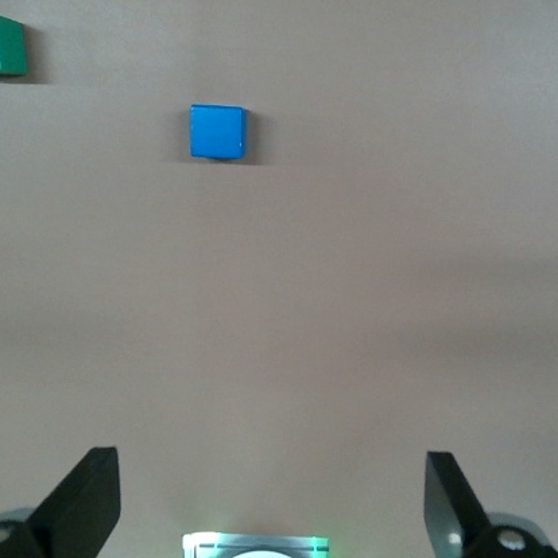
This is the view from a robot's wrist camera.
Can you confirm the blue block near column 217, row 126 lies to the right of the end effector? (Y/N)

N.

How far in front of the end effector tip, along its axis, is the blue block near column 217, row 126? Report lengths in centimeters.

Only counting the approach direction, the blue block near column 217, row 126 is forward of the fingertip plane by 35.7 cm.

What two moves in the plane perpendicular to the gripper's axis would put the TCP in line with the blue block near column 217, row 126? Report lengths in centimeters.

To line the gripper up with the blue block near column 217, row 126 in its own frame, it should move 7.6 cm to the left and 16.0 cm up.

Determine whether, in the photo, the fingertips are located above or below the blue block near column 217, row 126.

In the photo, the fingertips are below the blue block near column 217, row 126.

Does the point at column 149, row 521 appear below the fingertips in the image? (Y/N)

Y.

